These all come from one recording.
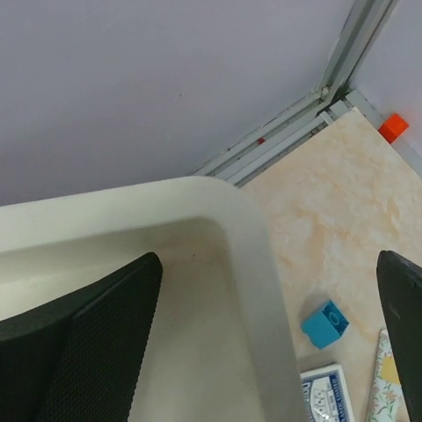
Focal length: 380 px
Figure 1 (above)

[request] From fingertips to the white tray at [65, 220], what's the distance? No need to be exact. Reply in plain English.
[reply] I estimate 7 cm.
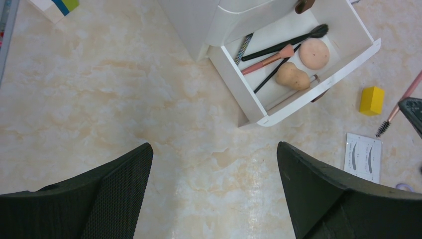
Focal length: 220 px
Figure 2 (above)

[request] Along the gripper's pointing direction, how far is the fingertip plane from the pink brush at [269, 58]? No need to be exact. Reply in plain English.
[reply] Still 24 cm.
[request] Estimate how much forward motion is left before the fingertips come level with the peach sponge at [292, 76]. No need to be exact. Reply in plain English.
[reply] 19 cm ahead.
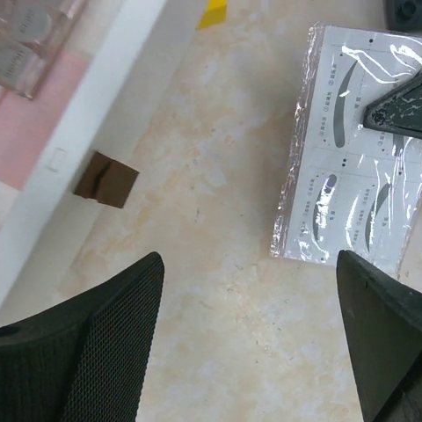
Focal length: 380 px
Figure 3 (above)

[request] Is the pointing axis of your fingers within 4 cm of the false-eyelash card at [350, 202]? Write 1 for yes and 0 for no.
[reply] 0
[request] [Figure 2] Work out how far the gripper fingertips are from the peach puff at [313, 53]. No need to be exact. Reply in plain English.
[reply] roughly 33 cm
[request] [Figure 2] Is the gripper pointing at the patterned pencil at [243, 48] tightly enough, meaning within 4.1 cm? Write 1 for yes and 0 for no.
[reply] 0
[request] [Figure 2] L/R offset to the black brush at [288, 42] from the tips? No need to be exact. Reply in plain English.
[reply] 13 cm right, roughly.
